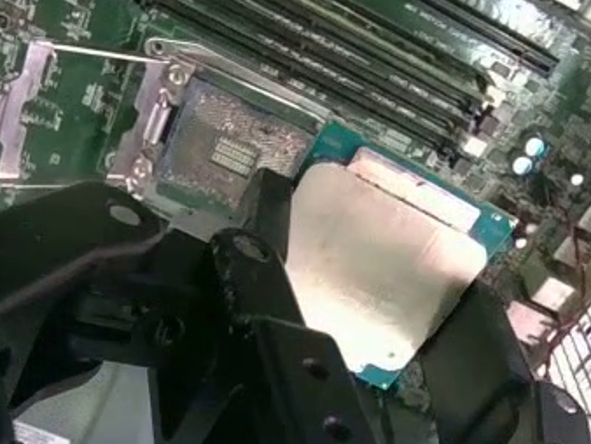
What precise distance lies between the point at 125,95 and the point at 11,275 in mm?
234

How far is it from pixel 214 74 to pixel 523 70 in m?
0.128

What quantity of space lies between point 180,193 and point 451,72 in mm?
131

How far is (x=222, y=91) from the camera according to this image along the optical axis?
0.987 ft

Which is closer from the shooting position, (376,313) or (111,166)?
(376,313)

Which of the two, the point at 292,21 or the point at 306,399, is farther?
the point at 292,21

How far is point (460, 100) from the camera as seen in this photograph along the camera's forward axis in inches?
11.56

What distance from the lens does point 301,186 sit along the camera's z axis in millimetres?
142

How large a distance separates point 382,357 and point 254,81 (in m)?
0.171

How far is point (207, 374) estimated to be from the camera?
10.2cm

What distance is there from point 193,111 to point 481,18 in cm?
12.4

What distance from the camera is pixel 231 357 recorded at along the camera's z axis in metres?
0.095

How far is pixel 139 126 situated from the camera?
30.4 centimetres

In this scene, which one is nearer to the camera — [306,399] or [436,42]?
[306,399]

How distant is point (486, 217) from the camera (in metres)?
0.144

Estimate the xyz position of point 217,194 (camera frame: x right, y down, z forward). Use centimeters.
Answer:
(-3.5, -1.2, 32.2)

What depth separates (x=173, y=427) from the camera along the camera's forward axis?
0.105m

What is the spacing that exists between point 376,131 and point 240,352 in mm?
225

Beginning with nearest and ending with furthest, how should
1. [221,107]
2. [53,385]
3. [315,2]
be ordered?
1. [53,385]
2. [315,2]
3. [221,107]

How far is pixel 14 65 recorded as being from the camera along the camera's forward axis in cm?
30.6

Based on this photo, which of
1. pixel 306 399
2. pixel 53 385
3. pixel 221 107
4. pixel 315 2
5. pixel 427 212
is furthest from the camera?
pixel 221 107

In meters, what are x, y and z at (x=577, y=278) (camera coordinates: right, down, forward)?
(0.127, 0.025, 0.305)

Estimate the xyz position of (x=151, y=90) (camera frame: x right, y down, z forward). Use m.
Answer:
(-0.059, -0.054, 0.296)
